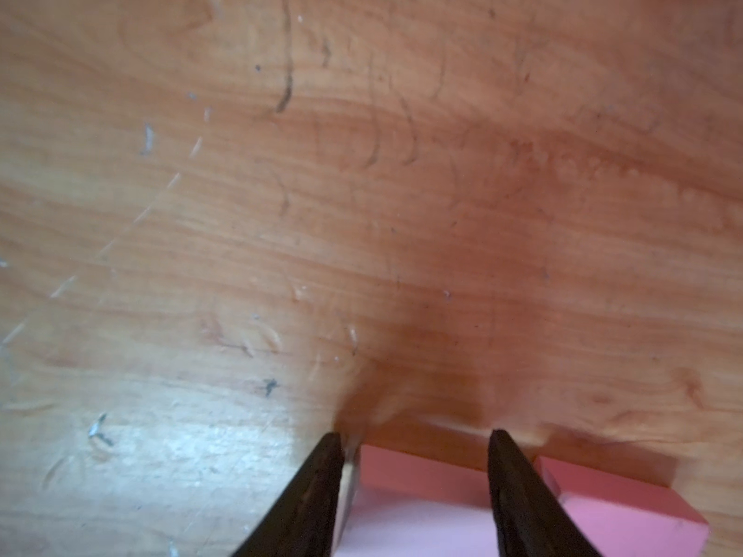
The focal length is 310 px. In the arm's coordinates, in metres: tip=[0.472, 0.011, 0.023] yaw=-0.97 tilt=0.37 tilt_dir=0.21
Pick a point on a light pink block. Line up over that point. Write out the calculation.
Light pink block: pixel (421, 503)
Spot straight below the gripper: (416, 437)
Gap right in the image ~ -0.001 m
Gap up in the image ~ -0.008 m
Image right, in the arm's axes = (cos(yaw), sin(yaw)) = (cos(-0.97), sin(-0.97)) = (0.565, -0.825)
Image up, in the arm's axes = (-sin(yaw), cos(yaw)) = (0.825, 0.565)
Move = gap right * image right + gap up * image up = -0.001 * (0.565, -0.825) + (-0.008) * (0.825, 0.565) = (-0.007, -0.004) m
Goal = tip + move = (0.472, 0.011) + (-0.007, -0.004) = (0.465, 0.007) m
Length of the move = sqrt((-0.007)**2 + (-0.004)**2) = 0.008 m
Lined up before moving (within 0.02 m)? 0.008 < 0.02, so yes
